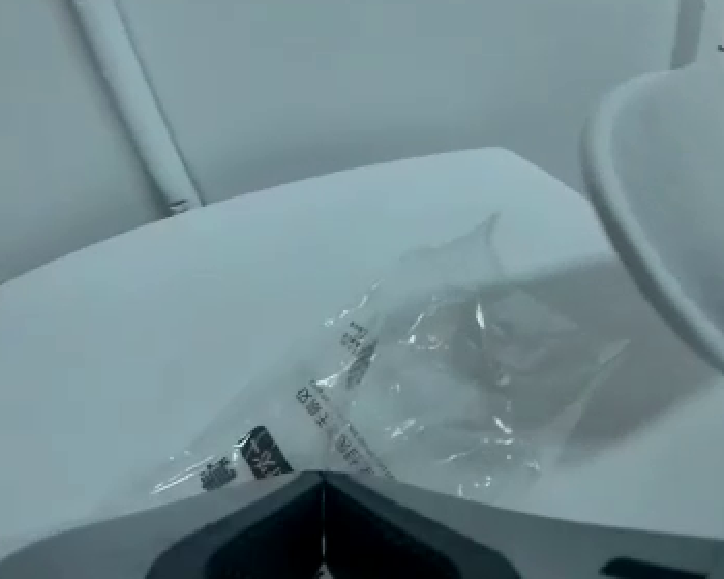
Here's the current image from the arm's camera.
### Estimate the distance from the camera to the spot at pixel (387, 238). A rough figure will do. Reply in plain English.
I'd say 26cm.

### Give me the difference in range between the spot at pixel (454, 50) and the bag @ (464, 354), the first being farther. A rough figure will do. Reply in plain English.
The spot at pixel (454, 50) is 20cm farther back.

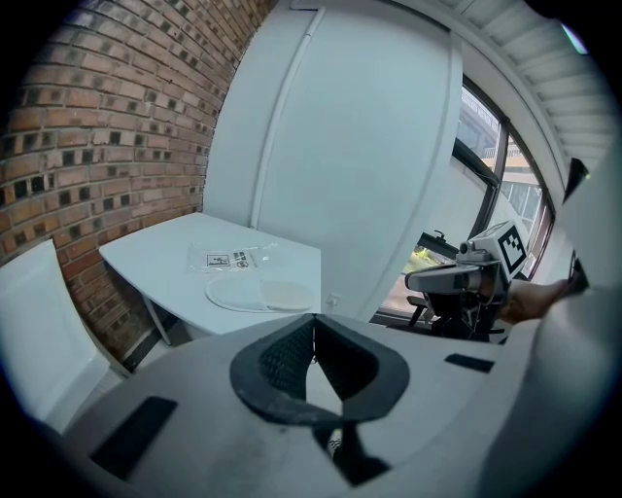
### Estimate the distance from the camera to the spot at pixel (410, 229). A rough figure will do. Reply in plain English.
I'd say 77cm.

### Give me the difference in range between the spot at pixel (280, 151) and the spot at pixel (208, 301), the first being farther. A rough figure will do. Reply in plain English.
The spot at pixel (280, 151) is 41cm farther back.

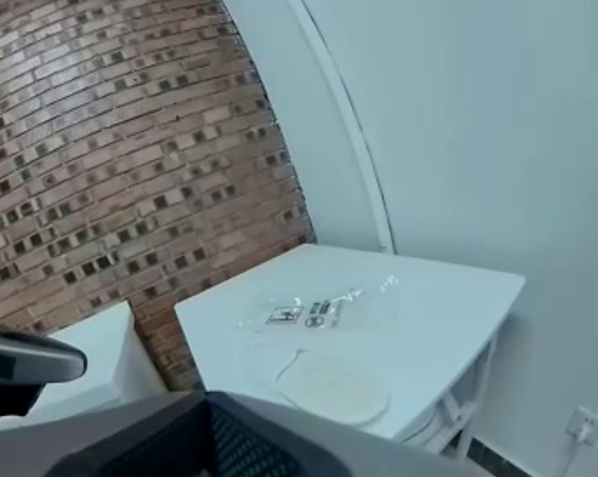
### Estimate the distance from the camera to the bag @ (319, 312). A rough figure will do. Reply in plain English.
I'd say 60cm.

### Give me the difference in range between the spot at pixel (365, 214) and the spot at pixel (387, 324), the first being farther. A rough figure will do. Reply in plain English.
The spot at pixel (365, 214) is 44cm farther back.

